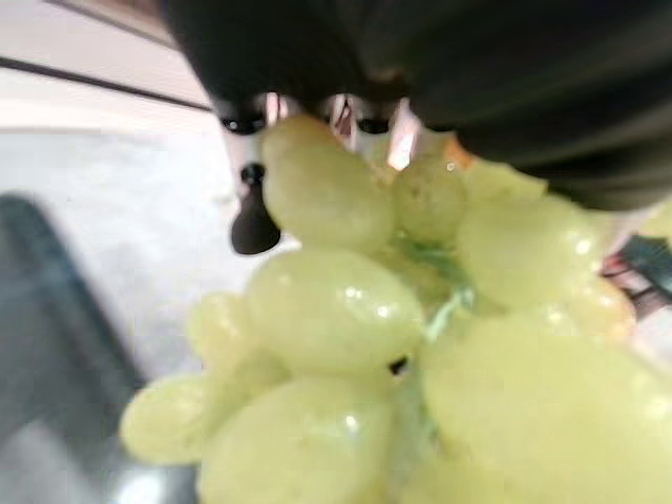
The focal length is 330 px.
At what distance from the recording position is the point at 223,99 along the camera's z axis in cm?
8.2

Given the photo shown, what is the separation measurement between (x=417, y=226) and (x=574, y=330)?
4.4 cm

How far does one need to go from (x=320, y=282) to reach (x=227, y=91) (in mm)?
53

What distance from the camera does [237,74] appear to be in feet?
0.229

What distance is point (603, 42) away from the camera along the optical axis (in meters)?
0.038

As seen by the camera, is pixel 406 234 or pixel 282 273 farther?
pixel 406 234

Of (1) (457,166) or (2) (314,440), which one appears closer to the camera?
(2) (314,440)

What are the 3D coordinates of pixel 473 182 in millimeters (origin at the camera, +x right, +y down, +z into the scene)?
(36, -25, 89)

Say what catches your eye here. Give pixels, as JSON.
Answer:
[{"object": "grapes", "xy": [336, 314]}]

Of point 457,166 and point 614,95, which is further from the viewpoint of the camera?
point 457,166

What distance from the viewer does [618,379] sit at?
0.162ft

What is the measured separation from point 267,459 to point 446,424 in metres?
0.034

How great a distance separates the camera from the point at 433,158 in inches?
3.56

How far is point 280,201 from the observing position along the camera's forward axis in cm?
7.7

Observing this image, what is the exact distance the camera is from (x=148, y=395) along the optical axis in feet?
0.318

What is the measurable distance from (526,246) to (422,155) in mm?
41

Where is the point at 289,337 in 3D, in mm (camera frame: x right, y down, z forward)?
(-10, 13, 64)

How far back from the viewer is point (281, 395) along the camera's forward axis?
0.212ft
